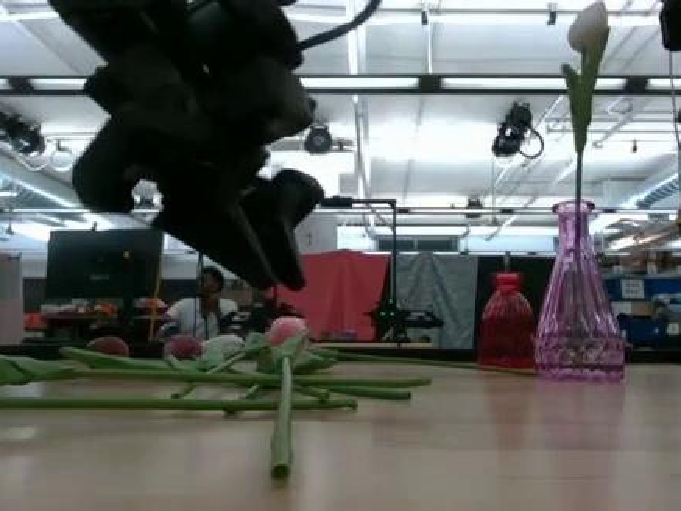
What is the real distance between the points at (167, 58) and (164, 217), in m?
0.13
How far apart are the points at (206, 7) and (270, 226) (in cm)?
16.5
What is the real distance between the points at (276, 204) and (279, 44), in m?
0.12
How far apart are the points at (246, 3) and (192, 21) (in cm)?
4.0
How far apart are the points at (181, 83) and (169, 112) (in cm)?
2.7
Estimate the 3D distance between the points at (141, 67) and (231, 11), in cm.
7.3
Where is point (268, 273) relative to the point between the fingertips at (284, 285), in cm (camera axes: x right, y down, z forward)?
-0.6, -0.8, -1.8
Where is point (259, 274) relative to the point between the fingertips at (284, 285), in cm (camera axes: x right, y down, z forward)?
-1.2, -0.7, -1.8
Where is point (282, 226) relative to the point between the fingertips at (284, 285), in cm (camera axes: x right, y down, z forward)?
-0.6, -4.0, 2.7
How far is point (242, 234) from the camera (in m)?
0.30
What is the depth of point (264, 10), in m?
0.35
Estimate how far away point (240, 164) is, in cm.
35.8
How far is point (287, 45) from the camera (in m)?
0.37
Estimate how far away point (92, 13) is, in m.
0.35
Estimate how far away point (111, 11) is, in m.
0.35
